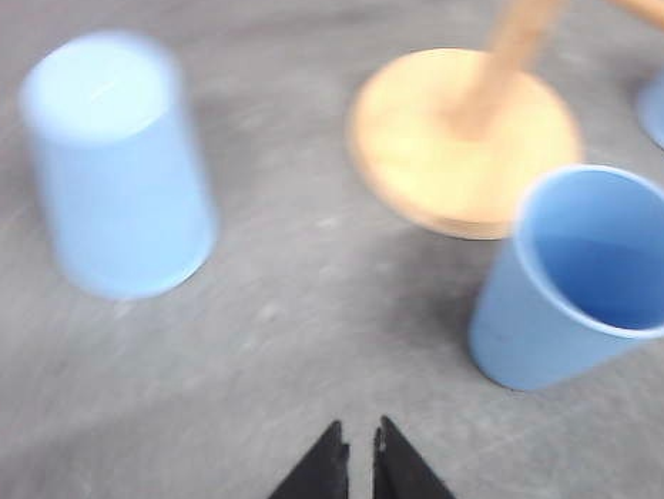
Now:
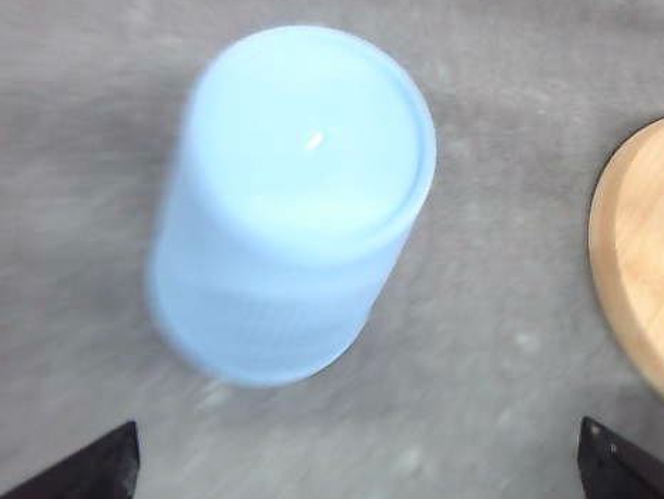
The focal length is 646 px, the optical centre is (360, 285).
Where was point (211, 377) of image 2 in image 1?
[118, 298]
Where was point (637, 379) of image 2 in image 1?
[410, 225]
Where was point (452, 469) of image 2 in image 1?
[298, 308]
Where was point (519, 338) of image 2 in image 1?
[322, 223]
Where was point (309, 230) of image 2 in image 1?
[106, 129]
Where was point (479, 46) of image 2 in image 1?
[244, 64]
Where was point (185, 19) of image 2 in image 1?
hidden
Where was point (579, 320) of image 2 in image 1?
[360, 201]
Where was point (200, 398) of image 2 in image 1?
[114, 313]
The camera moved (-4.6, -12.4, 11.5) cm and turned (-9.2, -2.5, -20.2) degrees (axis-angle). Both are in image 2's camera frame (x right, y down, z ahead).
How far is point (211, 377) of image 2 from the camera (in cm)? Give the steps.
Match in image 1: (118, 298)
Lens distortion: small
Without the rotation = (118, 298) rotated by (9.2, 2.5, 20.2) degrees = (173, 116)
Parallax in y = 116 - 377 = -261 px
Pixels from centre = 116 - 285 = -169 px
Depth = (focal length * move down - pixels from centre * move ahead) / parallax = (646 * (-12.4) - (-169) * 11.5) / (-261) = (-8010.4 - (-1943.5)) / (-261) = -6066.9 / (-261) = 23.2 cm
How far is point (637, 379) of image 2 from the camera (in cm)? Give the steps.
Match in image 1: (410, 225)
Lens distortion: small
Without the rotation = (410, 225) rotated by (9.2, 2.5, 20.2) degrees = (476, 146)
Parallax in y = 146 - 379 = -233 px
Pixels from centre = 146 - 285 = -139 px
Depth = (focal length * move down - pixels from centre * move ahead) / parallax = (646 * (-12.4) - (-139) * 11.5) / (-233) = (-8010.4 - (-1598.5)) / (-233) = -6411.9 / (-233) = 27.5 cm
